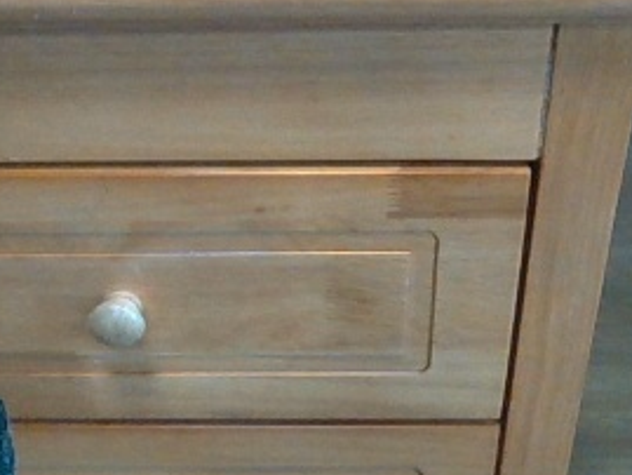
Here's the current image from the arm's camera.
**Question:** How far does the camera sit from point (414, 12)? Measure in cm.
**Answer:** It's about 35.8 cm away.

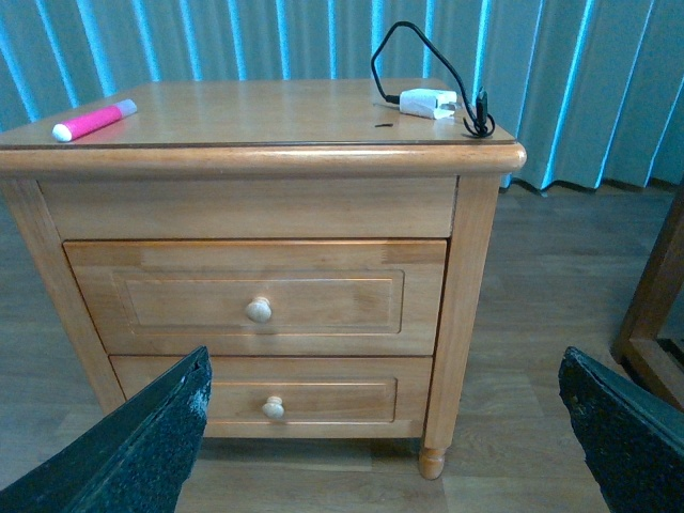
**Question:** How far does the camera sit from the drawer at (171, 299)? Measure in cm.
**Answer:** It's about 44.5 cm away.

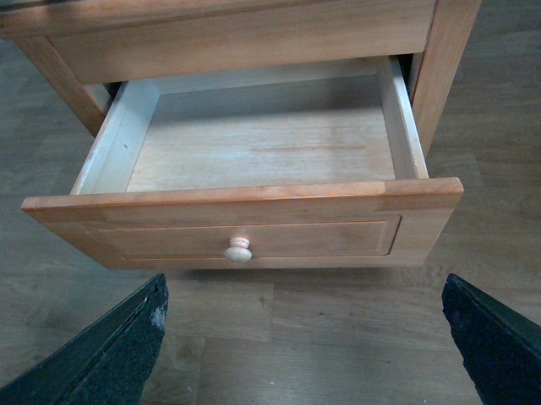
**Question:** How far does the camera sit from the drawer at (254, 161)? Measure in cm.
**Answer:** It's about 43.1 cm away.

